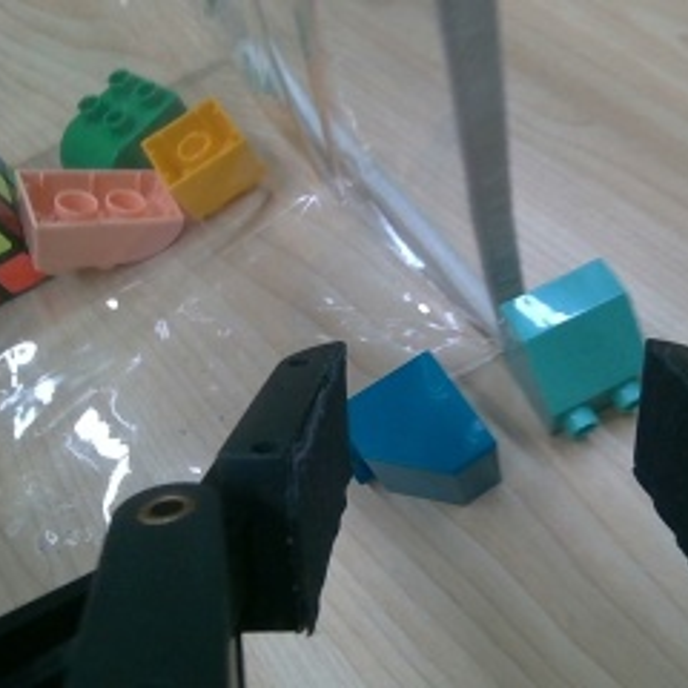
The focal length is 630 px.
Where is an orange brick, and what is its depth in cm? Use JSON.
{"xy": [204, 156], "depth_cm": 21.8}
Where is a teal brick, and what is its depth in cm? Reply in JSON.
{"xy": [571, 345], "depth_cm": 16.2}
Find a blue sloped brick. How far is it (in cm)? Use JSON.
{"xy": [422, 428], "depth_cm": 15.2}
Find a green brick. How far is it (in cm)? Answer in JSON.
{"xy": [121, 118], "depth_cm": 23.4}
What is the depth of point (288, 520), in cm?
7.2
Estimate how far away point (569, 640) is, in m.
0.154
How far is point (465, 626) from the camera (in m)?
0.159
